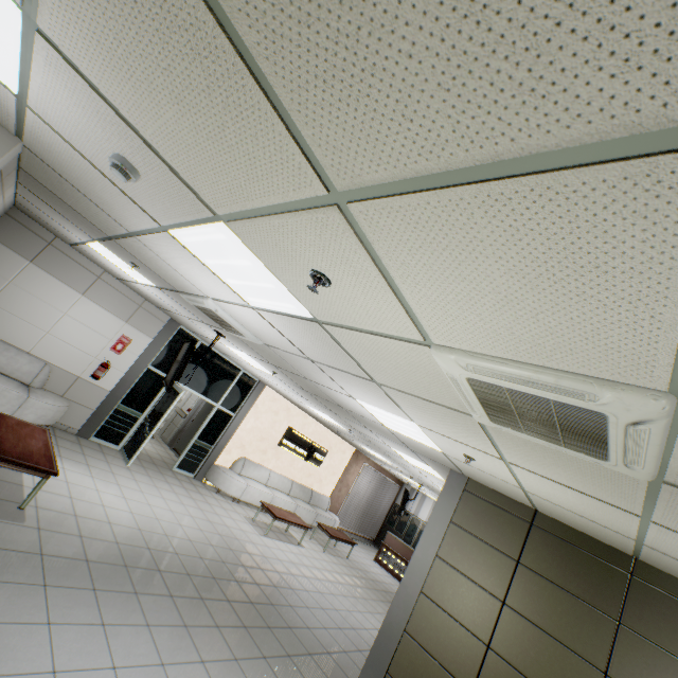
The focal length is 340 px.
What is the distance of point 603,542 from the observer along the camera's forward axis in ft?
13.1

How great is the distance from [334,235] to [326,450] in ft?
41.7

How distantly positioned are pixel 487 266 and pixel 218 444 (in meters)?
10.3

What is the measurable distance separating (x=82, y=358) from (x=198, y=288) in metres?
5.44

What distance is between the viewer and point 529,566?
4.21 m

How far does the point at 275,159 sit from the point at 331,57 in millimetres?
482

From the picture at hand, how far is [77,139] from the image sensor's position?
208 centimetres

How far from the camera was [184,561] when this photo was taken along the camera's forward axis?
5.29 meters

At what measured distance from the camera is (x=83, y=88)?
5.09 ft

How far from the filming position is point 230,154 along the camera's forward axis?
54.4 inches

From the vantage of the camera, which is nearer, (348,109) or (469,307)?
(348,109)

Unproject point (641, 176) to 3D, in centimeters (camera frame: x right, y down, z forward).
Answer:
(62, -34, 70)

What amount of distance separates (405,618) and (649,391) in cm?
486

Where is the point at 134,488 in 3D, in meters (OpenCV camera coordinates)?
(-4.05, 2.96, 6.70)

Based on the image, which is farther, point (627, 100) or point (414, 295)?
point (414, 295)

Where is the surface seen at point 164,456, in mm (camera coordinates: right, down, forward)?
(-5173, 3475, 10062)

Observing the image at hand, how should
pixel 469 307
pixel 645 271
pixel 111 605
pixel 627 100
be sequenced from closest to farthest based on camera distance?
1. pixel 627 100
2. pixel 645 271
3. pixel 469 307
4. pixel 111 605

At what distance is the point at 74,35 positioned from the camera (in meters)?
1.27

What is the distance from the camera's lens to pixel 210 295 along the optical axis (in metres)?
3.86

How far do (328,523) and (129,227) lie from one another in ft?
41.2

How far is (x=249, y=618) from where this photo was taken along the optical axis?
16.1ft

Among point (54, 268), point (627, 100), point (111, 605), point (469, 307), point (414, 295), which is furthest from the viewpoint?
point (54, 268)

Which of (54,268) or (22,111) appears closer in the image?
(22,111)
